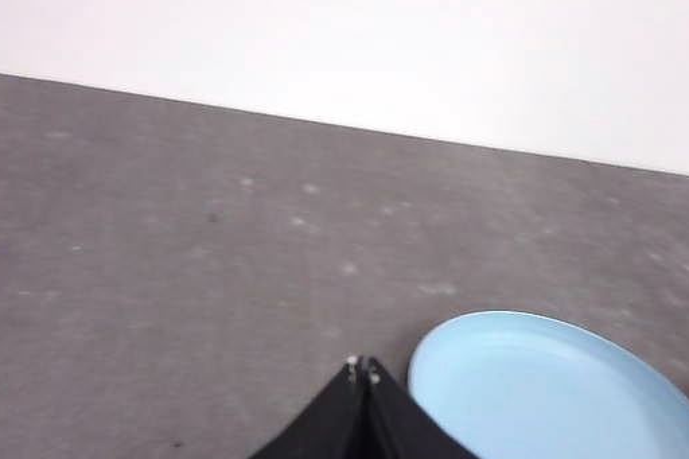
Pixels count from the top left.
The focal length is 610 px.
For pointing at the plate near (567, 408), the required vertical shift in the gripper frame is down.
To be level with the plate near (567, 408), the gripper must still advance 0.24 meters.
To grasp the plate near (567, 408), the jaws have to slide right.
